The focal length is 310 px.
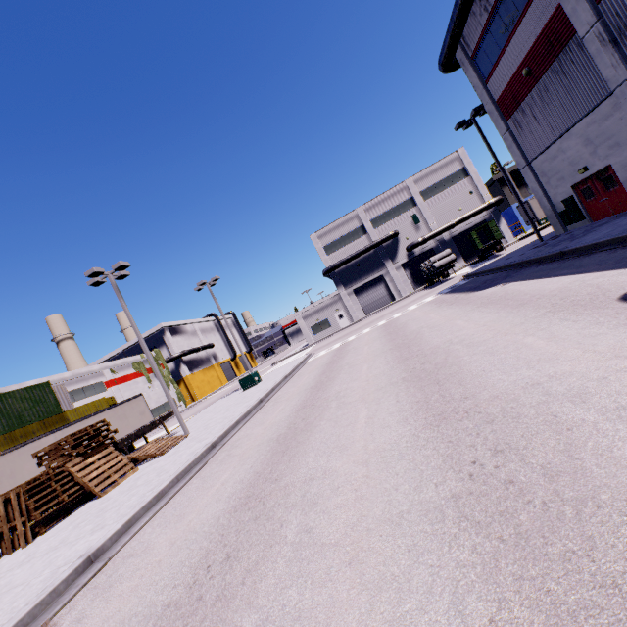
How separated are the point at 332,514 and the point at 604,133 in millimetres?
19749

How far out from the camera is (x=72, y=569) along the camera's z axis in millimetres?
5922

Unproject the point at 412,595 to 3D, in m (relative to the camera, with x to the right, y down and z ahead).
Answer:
(0.78, 2.21, 2.46)

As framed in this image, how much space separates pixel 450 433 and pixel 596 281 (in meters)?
6.63

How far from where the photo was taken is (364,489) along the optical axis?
418 cm

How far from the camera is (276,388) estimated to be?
60.8 feet

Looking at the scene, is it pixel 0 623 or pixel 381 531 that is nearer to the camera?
pixel 381 531

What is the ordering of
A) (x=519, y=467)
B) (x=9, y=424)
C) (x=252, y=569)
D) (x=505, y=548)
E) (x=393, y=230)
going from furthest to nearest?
(x=393, y=230) > (x=9, y=424) > (x=252, y=569) > (x=519, y=467) > (x=505, y=548)

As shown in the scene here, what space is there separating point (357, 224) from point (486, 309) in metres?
38.6

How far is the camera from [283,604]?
301cm

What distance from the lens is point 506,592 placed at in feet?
7.07

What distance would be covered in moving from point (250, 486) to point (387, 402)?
11.0 feet

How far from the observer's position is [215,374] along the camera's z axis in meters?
66.9

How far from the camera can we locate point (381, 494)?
3898mm

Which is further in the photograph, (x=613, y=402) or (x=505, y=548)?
(x=613, y=402)

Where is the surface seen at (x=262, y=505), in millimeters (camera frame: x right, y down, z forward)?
(-858, 3195, 5230)

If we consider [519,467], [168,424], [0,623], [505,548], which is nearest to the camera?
[505,548]

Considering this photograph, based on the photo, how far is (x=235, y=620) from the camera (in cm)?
312

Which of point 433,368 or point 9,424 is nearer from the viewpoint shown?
point 433,368

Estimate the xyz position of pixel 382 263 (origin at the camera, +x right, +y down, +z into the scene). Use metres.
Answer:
(10.35, -7.56, 46.97)

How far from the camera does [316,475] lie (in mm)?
5262

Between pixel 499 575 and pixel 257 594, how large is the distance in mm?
2447

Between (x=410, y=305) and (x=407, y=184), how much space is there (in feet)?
83.0
